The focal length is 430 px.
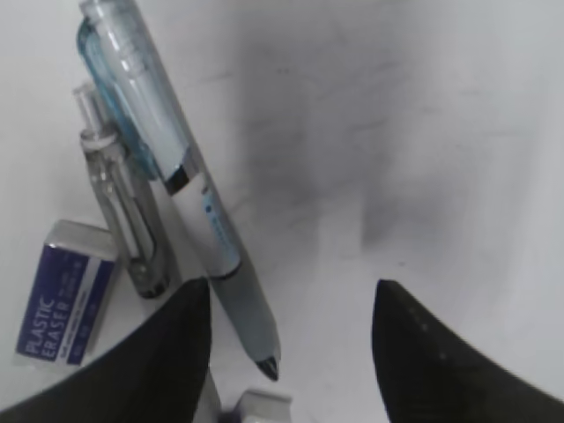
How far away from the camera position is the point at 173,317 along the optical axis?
94 millimetres

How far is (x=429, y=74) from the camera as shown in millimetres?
132

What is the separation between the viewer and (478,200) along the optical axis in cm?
15.6

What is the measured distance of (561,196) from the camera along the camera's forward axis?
160 mm

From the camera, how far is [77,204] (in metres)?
0.135

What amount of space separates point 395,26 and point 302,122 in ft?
0.123

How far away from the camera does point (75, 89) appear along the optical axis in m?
0.120

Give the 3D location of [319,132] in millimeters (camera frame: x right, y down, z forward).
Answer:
(12, -19, 135)

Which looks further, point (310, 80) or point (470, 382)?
point (310, 80)

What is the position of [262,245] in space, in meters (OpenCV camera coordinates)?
(-0.007, 0.018, 0.152)

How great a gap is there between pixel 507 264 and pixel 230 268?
10.9cm

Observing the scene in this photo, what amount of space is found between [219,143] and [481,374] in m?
0.091

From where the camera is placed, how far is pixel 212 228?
0.450 feet

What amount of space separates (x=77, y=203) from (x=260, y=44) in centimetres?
7.4

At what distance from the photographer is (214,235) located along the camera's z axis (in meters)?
0.138

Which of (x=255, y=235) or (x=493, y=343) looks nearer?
(x=255, y=235)

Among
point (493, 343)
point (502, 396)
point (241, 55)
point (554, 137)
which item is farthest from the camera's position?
point (493, 343)
